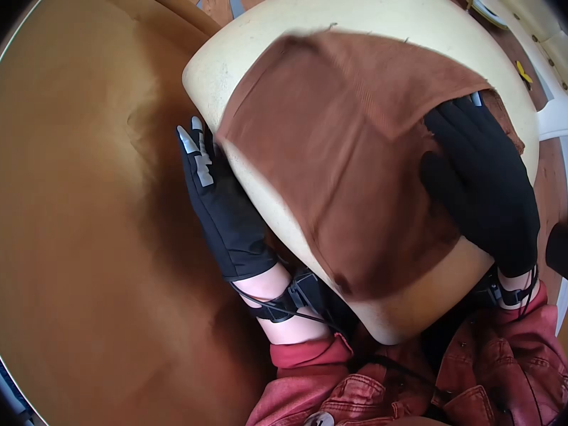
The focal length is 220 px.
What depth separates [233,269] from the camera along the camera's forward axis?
0.24 m

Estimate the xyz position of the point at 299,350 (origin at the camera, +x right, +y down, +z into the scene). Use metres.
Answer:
(0.020, 0.190, 0.259)

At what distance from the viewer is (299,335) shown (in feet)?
0.89

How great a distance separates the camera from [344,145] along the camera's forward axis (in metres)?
0.17

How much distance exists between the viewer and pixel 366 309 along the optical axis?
22.2cm

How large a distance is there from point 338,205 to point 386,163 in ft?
0.20

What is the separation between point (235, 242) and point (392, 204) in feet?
0.53

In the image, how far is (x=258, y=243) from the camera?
0.25 metres

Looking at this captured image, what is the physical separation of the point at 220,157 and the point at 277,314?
0.22 meters

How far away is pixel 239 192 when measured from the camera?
10.00 inches

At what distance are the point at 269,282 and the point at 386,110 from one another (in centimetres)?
23.1

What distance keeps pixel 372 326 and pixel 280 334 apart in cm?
12.6

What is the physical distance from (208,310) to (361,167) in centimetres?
25.7

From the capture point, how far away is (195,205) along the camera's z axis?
0.21 m

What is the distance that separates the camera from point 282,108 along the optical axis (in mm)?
200

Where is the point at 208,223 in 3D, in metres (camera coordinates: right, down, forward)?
(-0.078, 0.010, 0.218)

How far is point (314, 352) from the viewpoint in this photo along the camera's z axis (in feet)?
0.84

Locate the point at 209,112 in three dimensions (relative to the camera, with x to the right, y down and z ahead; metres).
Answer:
(-0.096, -0.129, 0.248)
